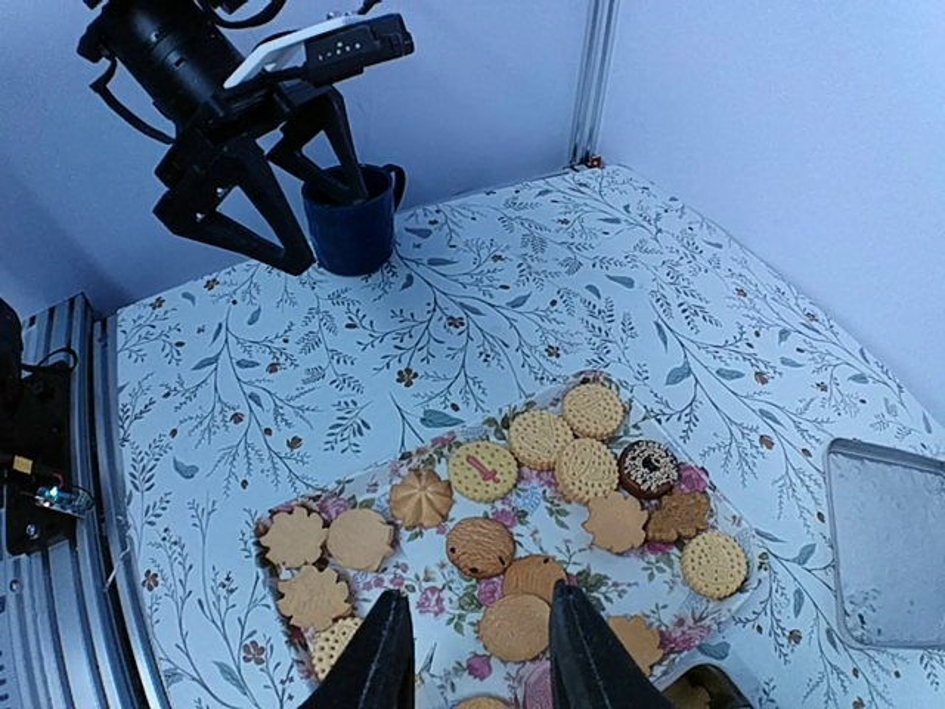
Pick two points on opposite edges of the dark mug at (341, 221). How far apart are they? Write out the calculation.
True span ≈ 8.1 cm
Edge pixels: (309, 223), (393, 219)
Span in pixels = sqrt((393 - 309)^2 + (223 - 219)^2) = 84 px
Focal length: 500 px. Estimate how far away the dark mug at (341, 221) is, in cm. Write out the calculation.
Distance from the camera = focal length * true span / span in pixels = 500 * 8.1 / 84 = 48.2 cm
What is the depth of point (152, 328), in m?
0.43
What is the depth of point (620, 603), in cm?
27.9
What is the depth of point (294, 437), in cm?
35.8
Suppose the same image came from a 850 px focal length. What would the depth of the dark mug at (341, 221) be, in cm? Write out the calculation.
Distance from the camera = focal length * true span / span in pixels = 850 * 8.1 / 84 = 82.0 cm
